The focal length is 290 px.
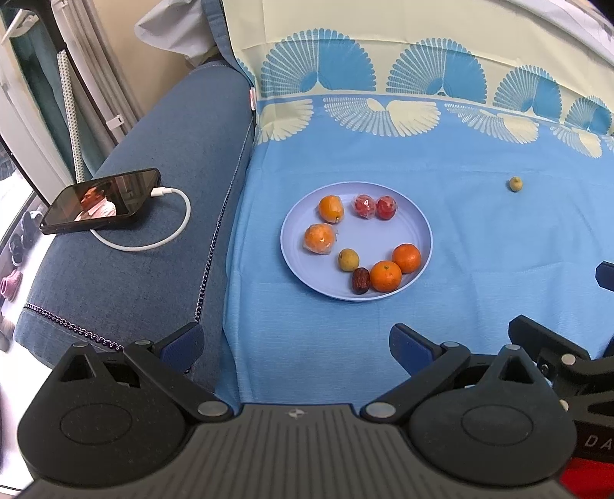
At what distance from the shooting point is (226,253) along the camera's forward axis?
1.268 ft

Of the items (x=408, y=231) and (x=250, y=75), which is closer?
(x=408, y=231)

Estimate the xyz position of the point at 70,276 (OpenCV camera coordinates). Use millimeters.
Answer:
(-216, 19, 205)

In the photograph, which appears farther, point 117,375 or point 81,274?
point 81,274

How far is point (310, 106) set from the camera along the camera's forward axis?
0.605m

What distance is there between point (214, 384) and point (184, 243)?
6.19 inches

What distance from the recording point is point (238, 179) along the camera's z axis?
0.476 meters

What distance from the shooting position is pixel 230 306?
329mm

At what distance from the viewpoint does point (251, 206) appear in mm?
438

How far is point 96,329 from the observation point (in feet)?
0.627

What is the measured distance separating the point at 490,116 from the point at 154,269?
0.773 meters

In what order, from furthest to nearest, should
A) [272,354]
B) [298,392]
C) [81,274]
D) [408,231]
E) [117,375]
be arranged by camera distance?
[408,231], [272,354], [298,392], [81,274], [117,375]

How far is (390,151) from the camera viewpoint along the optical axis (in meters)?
0.501

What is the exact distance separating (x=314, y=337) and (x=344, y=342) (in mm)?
34

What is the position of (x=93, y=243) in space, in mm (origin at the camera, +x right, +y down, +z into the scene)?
(-204, -13, 231)

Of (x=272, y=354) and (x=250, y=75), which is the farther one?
(x=250, y=75)

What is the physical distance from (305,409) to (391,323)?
27.3 centimetres

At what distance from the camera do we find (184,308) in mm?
278

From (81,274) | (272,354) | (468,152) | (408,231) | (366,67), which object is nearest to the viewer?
(81,274)

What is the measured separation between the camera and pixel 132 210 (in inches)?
9.38

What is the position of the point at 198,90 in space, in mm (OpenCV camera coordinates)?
(-194, -324, 463)

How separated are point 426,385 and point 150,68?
1.069 meters

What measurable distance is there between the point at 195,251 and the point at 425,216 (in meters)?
0.326
